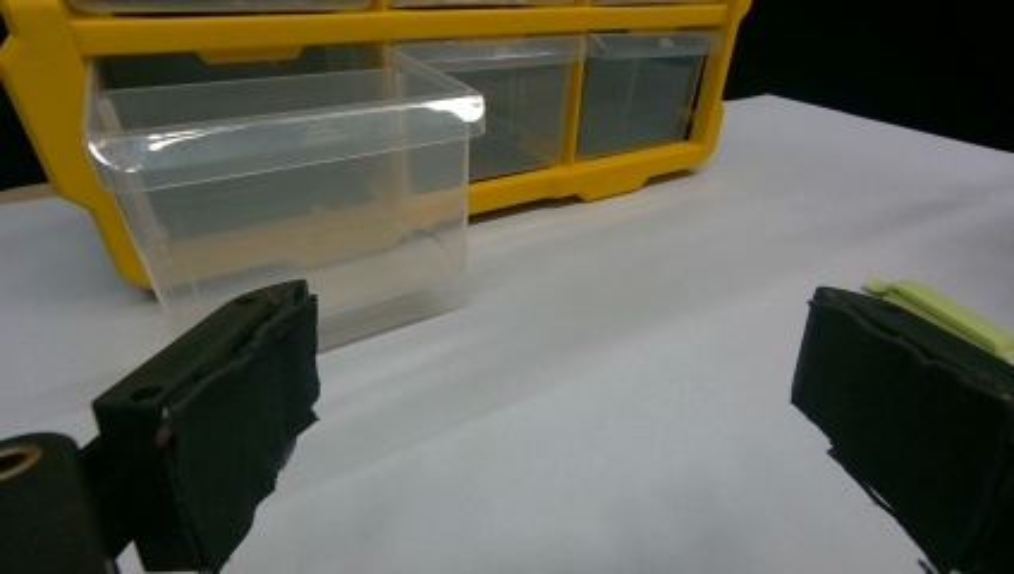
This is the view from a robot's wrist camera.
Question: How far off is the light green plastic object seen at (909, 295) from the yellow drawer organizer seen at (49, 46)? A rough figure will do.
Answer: The distance of the yellow drawer organizer seen at (49, 46) from the light green plastic object seen at (909, 295) is about 378 mm.

